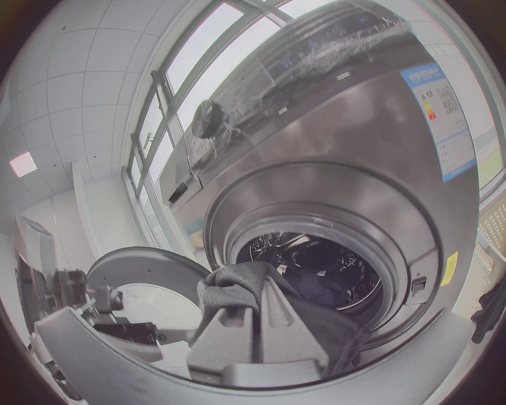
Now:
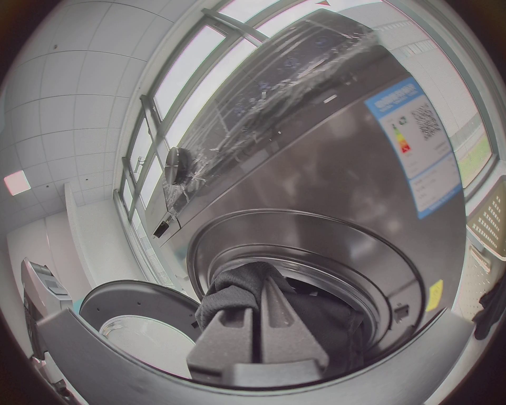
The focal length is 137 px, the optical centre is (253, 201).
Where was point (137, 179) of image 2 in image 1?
[146, 156]
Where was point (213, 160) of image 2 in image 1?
[253, 108]
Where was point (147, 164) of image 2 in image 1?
[157, 140]
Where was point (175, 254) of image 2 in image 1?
[191, 220]
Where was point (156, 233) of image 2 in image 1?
[171, 199]
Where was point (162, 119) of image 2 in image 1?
[174, 94]
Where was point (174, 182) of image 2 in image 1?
[202, 136]
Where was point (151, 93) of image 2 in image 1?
[163, 68]
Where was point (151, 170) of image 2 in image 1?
[161, 146]
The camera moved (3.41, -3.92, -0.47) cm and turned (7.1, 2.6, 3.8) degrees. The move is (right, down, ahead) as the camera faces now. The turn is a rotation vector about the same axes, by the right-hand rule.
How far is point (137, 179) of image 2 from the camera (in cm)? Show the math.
Same point in image 1: (146, 156)
Lens distortion: too large to triangulate
Estimated depth ≈ 207.9 cm
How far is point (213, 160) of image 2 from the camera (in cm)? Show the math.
Same point in image 1: (253, 108)
Lens distortion: too large to triangulate
Estimated depth ≈ 15.4 cm
